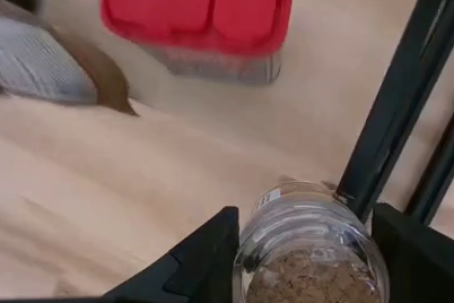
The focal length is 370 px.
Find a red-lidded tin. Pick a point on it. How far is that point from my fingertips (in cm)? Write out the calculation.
Where the fingertips would meet: pixel (307, 222), depth: about 10.9 cm
Red-lidded tin: pixel (197, 5), depth: about 12.3 cm
Forward = object depth - fingertip depth = 12.3 - 10.9 = 1.4 cm
Right of the fingertips: about -3.6 cm
Down from the fingertips: about -7.0 cm
Distance = sqrt(forward^2 + right^2 + down^2) = sqrt(1.4^2 + (-3.6)^2 + (-7.0)^2) = 8.0 cm
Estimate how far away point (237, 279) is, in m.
0.086
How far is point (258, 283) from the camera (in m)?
0.082
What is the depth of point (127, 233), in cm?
35.9
